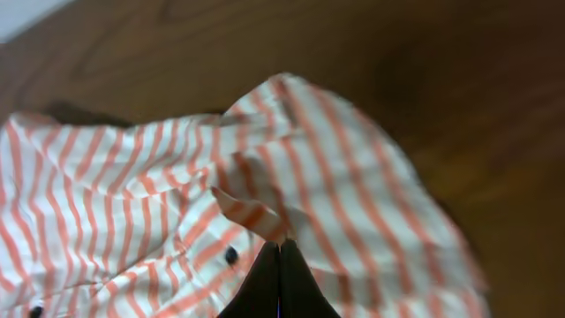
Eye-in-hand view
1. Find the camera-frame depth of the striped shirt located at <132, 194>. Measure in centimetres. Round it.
27 centimetres
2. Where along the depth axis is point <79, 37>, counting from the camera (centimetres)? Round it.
34 centimetres
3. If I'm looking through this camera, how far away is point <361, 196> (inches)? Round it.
9 inches
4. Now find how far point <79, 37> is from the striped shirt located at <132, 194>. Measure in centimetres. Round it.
22 centimetres
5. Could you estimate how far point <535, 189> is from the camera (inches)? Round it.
7 inches
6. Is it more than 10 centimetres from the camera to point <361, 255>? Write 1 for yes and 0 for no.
1
